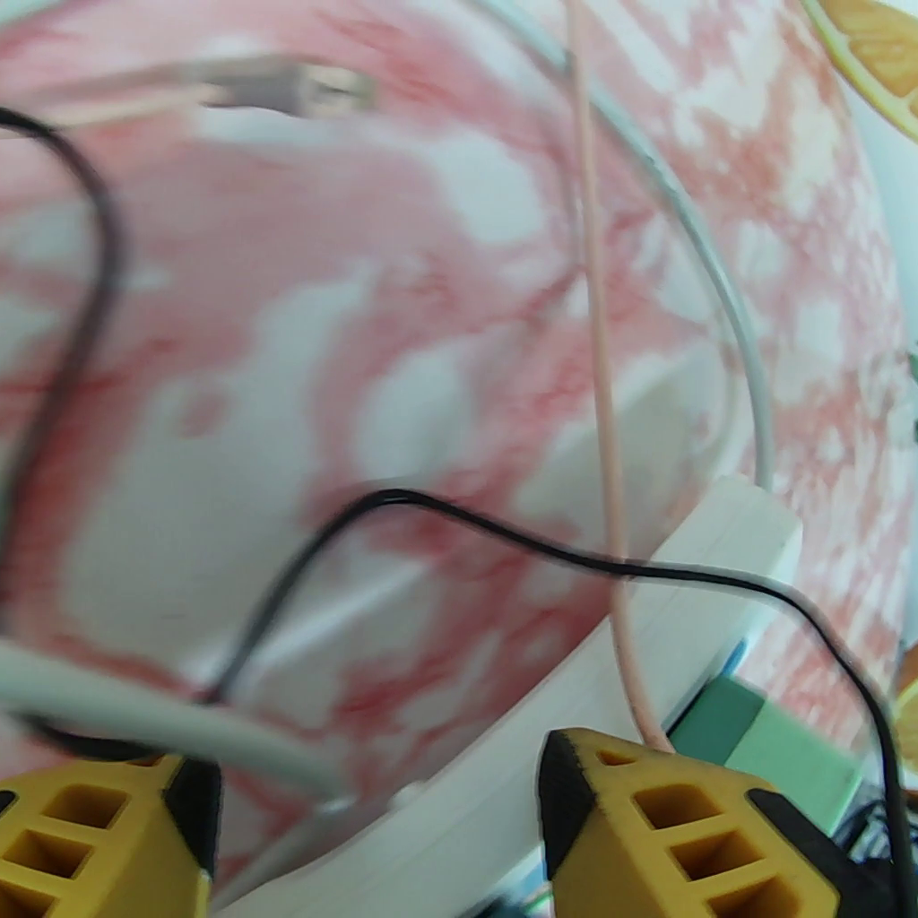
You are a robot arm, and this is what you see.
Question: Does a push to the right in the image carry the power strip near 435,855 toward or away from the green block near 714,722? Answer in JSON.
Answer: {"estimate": "toward"}

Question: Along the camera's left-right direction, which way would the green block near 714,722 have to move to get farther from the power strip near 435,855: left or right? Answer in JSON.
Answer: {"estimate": "right"}

